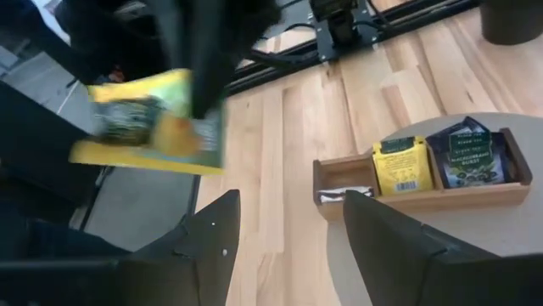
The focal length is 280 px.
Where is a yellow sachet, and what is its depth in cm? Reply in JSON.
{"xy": [400, 166], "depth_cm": 37.4}
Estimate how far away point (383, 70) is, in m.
0.539
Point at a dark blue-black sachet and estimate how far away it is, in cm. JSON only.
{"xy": [467, 156], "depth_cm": 33.4}
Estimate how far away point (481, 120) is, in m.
0.403
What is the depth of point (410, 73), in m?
0.505
